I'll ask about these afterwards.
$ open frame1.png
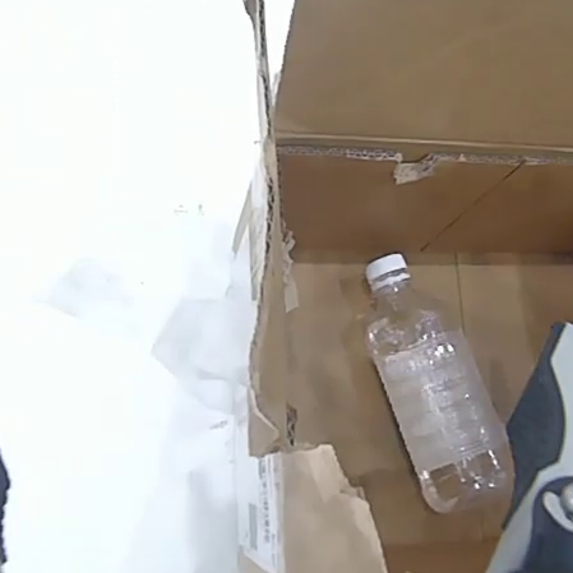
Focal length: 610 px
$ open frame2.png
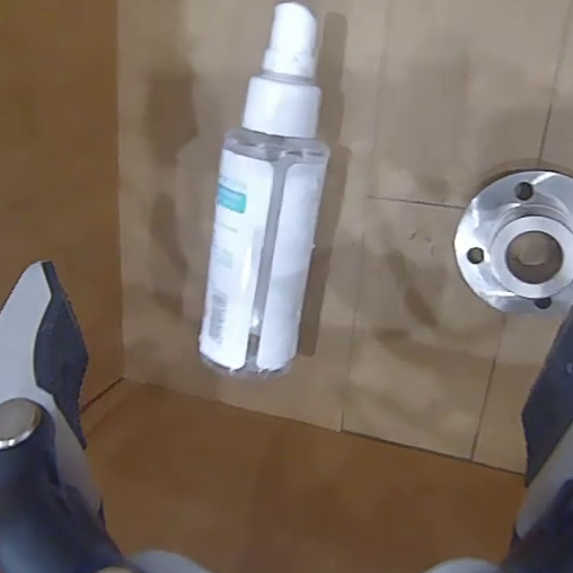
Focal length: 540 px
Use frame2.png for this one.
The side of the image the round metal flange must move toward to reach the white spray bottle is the left.
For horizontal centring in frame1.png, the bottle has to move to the left.
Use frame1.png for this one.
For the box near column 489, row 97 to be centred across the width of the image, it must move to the left.
